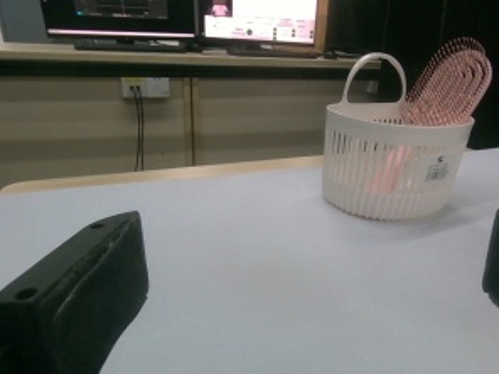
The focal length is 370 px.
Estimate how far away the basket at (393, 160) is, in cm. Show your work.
True span: about 13.9 cm
Opposite edges: (328, 120), (459, 164)
Apparent span = sqrt((459 - 328)^2 + (164 - 120)^2) = 138 px
Distance = focal length * true span / apparent span = 370 * 13.9 / 138 = 37.3 cm
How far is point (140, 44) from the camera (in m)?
1.559
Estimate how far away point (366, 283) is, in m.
0.279
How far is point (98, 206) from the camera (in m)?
0.364
